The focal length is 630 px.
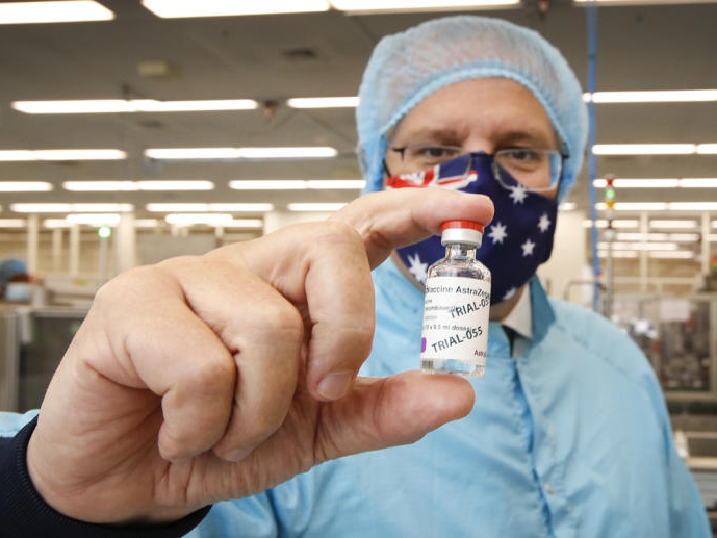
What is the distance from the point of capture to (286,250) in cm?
59

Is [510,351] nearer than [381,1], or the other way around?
[510,351]

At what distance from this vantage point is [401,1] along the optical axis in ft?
14.6

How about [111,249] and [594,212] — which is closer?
[594,212]

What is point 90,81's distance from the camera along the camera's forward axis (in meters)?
6.44

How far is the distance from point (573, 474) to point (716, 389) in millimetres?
6095

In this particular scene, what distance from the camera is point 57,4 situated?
4857 mm

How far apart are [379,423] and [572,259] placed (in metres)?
10.5

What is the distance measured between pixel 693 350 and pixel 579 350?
19.1 feet

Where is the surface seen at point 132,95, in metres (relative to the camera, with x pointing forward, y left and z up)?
(6.80, 2.33, 1.81)

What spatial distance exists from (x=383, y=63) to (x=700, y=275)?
266 inches

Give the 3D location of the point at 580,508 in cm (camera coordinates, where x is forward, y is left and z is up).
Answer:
(107, -38, -41)

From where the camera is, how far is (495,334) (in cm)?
117

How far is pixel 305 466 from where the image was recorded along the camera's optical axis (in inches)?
26.6

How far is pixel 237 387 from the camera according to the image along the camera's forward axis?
1.76ft

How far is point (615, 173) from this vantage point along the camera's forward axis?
879 cm

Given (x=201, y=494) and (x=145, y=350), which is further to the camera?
(x=201, y=494)

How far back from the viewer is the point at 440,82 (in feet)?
4.14

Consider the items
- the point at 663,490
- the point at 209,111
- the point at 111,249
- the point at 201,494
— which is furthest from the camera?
the point at 111,249

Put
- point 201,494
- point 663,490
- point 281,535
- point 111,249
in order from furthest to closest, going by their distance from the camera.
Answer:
point 111,249
point 663,490
point 281,535
point 201,494

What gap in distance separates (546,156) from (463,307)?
66 cm

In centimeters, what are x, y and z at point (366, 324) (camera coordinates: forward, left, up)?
(56, -1, -5)

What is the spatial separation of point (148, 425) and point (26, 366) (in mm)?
3637
